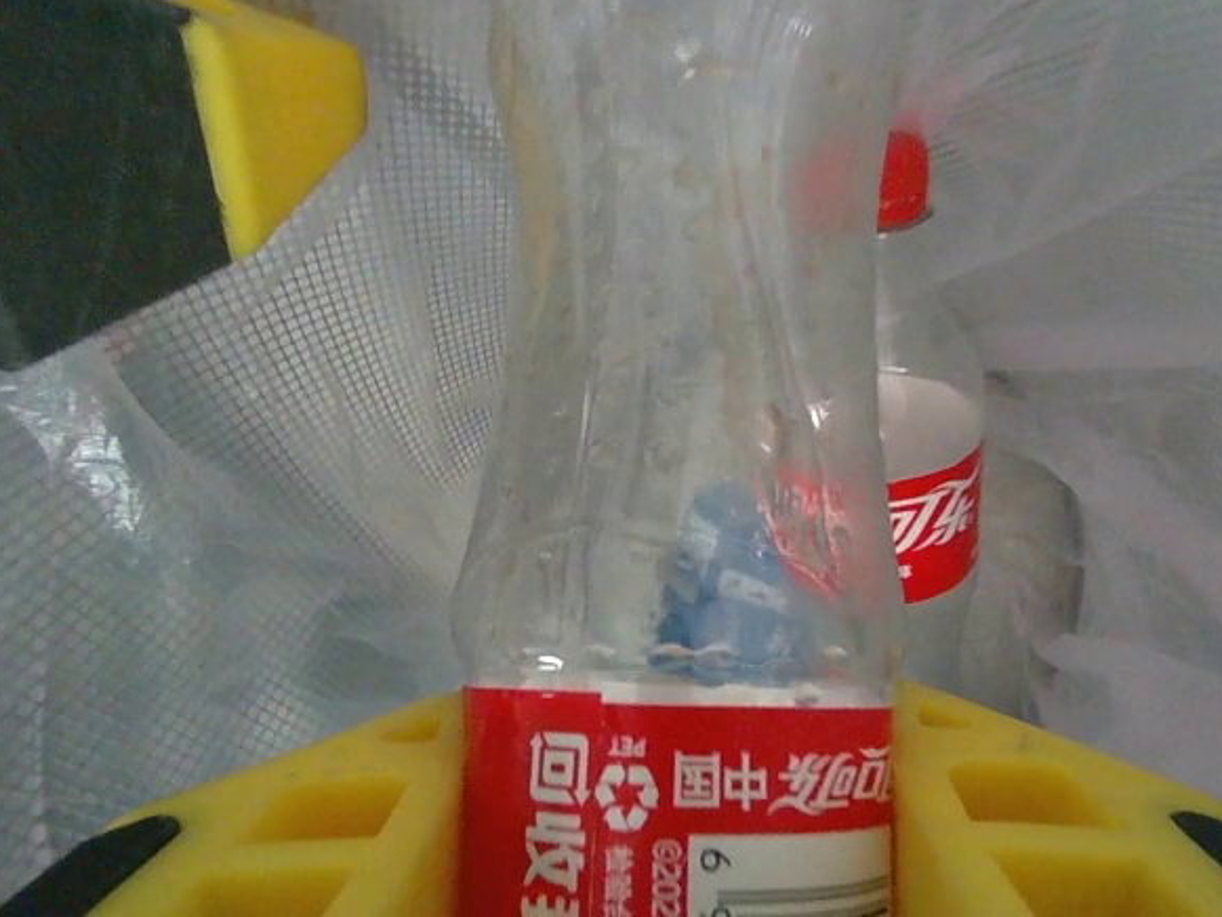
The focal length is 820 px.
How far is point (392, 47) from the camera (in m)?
0.146
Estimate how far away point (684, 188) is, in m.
0.084
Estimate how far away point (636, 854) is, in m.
0.062
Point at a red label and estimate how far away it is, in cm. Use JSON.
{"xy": [606, 810], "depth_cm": 6.2}
